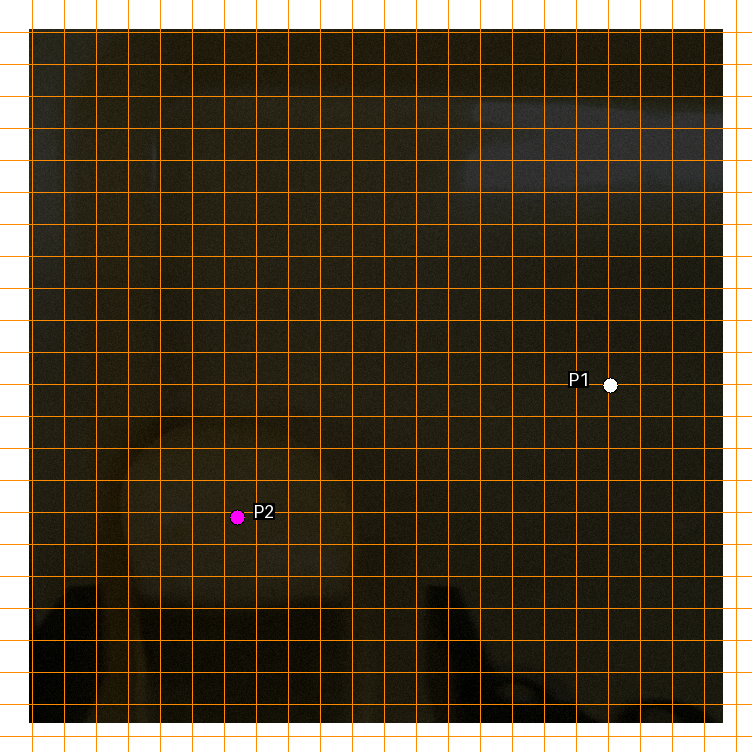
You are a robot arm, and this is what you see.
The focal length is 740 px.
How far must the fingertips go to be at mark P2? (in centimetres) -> About 3.0 cm.
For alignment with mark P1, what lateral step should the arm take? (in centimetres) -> Right by 9.2 cm.
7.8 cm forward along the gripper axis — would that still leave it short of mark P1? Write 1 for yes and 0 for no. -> 0
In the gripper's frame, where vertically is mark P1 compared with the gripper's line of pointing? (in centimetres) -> Up by 5.5 cm.
